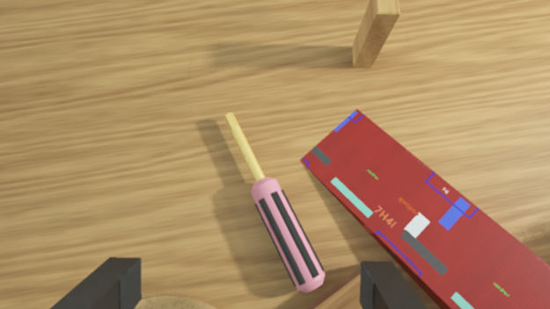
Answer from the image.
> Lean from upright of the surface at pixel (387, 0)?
90 deg
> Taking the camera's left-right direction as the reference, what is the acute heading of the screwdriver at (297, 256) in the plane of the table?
63 deg
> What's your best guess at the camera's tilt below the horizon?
74 deg
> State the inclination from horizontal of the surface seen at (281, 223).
8 deg
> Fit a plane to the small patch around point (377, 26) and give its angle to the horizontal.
90 deg
